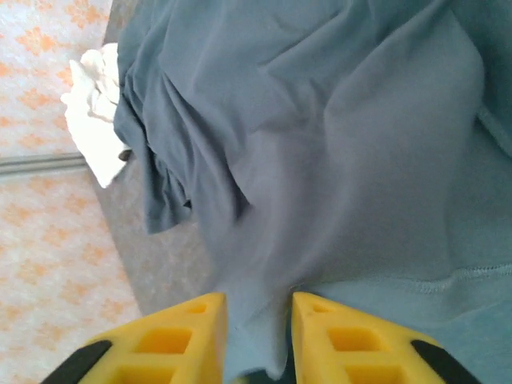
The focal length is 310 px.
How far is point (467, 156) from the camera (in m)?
0.182
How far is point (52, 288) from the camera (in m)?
0.680
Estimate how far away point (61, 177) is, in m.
0.807
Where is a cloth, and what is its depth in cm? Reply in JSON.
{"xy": [91, 102], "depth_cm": 48.8}
